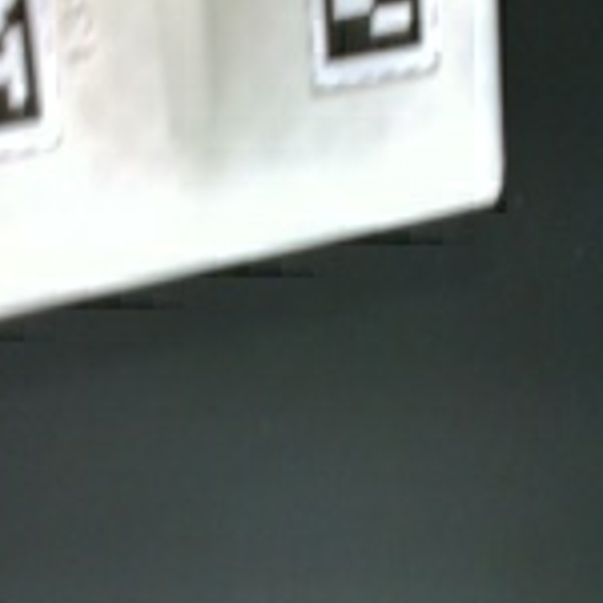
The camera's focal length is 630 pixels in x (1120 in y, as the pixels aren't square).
I'd like to know which is nearer the camera: the point at [162, 271] or the point at [379, 464]. Answer: the point at [162, 271]
what is distance of the point at [22, 227] to the camera
A rough figure will do. Answer: ~0.12 meters
Let me know the depth of the point at [38, 194]. A rough figure will do. Answer: ~0.12 meters
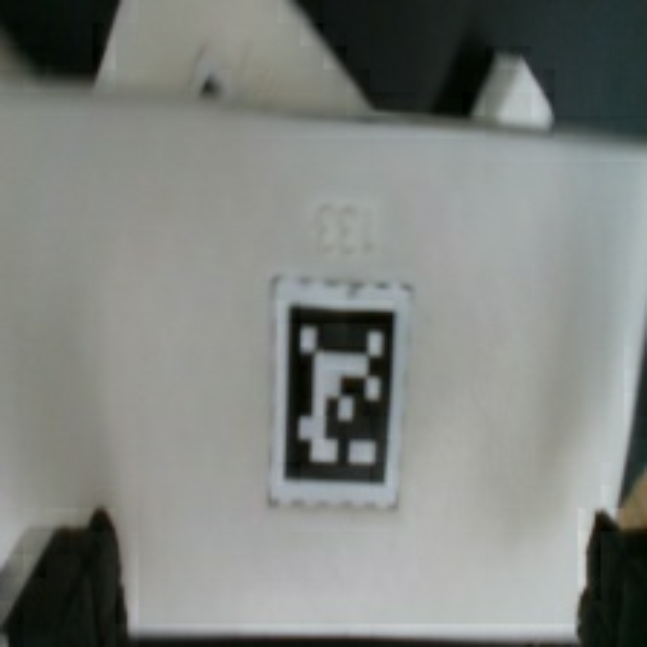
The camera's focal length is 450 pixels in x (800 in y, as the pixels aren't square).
I'd like to know which is nearer the camera: the point at [376, 616] or the point at [96, 171]. Answer: the point at [96, 171]
what is distance of the point at [339, 492] to the camera
A rough figure will do. Answer: ~0.09 meters
Let me know the depth of the point at [426, 36]. A rough figure will do. Answer: ~0.24 meters
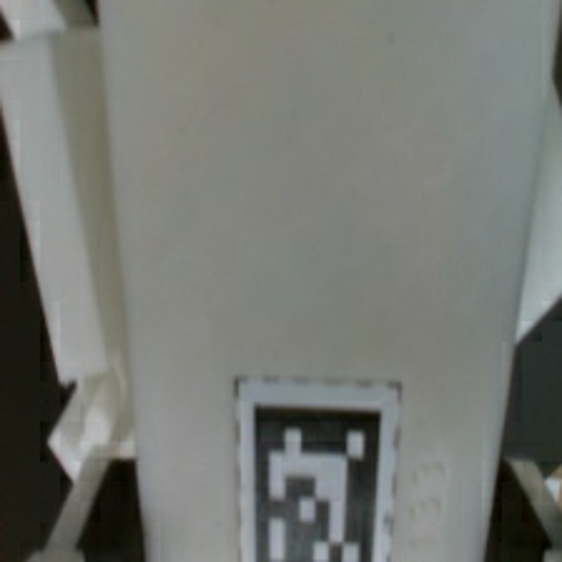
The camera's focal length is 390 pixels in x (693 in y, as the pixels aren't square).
what is distance of the point at [26, 510] to the camera
A rough figure will do. Answer: ~0.25 meters
Let me know the depth of the point at [538, 367]. A rough figure will do. Answer: ~0.25 meters
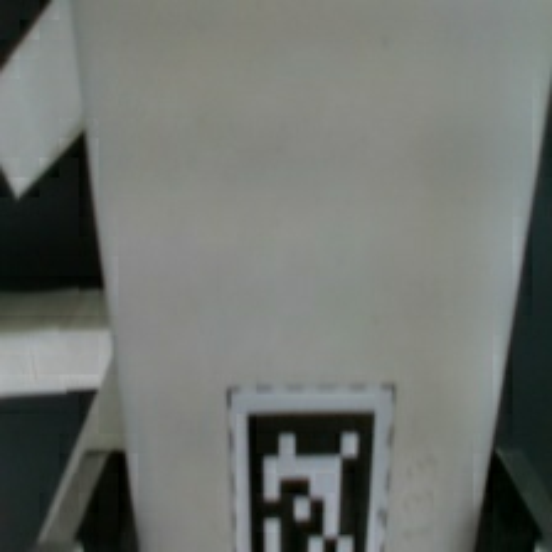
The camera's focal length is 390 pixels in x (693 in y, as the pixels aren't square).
what is distance of the point at [60, 373] to the camera
A rough figure will do. Answer: ~0.21 meters
Let me know the depth of the point at [6, 449]. A rough figure will do. Answer: ~0.25 meters
